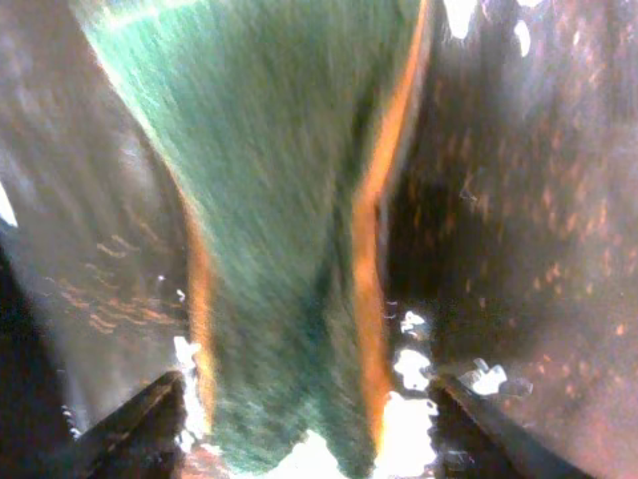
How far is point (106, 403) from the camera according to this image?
121 millimetres

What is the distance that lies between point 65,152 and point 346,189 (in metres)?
0.067

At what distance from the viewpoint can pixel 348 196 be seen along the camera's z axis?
9.7 centimetres

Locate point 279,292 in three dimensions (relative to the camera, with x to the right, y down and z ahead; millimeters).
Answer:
(-10, 13, 104)

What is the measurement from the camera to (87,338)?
0.377 ft

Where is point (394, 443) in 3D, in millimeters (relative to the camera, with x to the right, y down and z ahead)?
(21, 56, 119)

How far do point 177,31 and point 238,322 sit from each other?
6.7 cm

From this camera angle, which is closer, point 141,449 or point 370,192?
point 141,449

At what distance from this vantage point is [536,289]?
10.2 cm

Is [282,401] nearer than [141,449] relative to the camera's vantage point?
No

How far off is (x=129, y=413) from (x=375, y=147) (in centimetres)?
6.9

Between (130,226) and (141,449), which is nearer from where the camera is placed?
(141,449)

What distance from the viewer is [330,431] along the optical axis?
0.372ft

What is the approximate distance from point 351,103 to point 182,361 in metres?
0.079

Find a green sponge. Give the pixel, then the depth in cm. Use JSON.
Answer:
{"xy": [282, 266], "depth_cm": 10.2}

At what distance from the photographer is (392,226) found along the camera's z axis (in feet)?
0.325

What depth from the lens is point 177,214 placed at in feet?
0.335

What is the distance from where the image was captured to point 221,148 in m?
0.095
